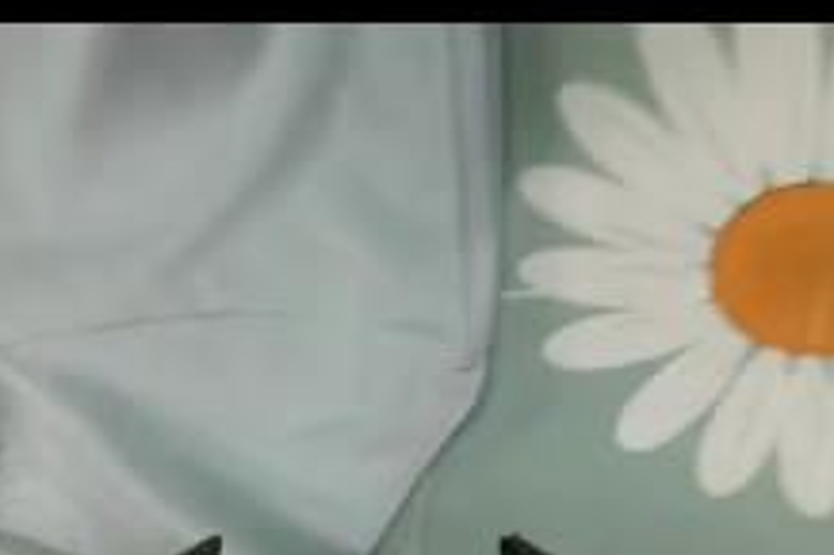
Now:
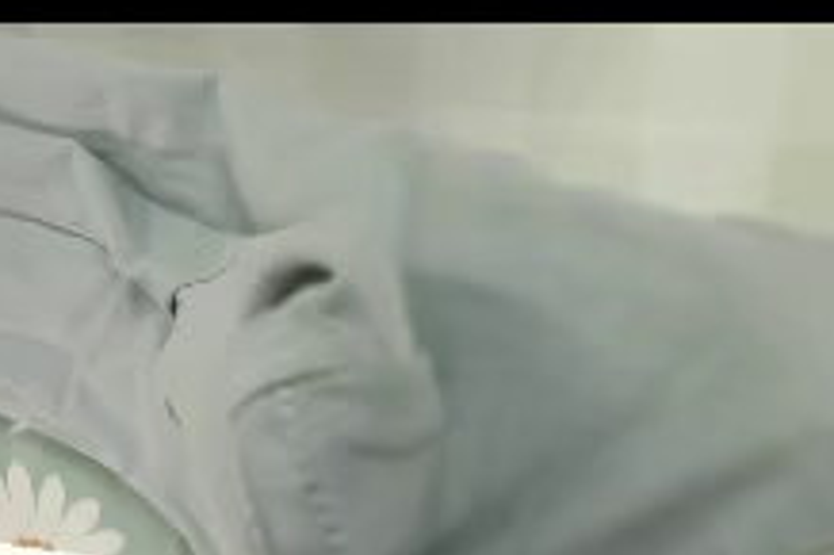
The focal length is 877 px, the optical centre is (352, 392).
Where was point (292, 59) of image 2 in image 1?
out of view
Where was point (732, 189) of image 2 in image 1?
out of view
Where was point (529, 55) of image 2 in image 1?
out of view
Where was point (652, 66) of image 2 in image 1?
out of view
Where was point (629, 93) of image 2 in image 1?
out of view
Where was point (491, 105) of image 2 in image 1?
out of view
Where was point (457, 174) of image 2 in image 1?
out of view
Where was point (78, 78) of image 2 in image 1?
out of view
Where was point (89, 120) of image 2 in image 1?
out of view
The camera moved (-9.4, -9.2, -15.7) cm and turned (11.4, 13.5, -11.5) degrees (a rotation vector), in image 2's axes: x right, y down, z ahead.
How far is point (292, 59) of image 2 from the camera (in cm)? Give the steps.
Match in image 1: out of view, so can't triangulate
Depth ≈ 33.5 cm
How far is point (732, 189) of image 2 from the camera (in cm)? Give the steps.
Match in image 1: out of view, so can't triangulate
Depth ≈ 29.8 cm
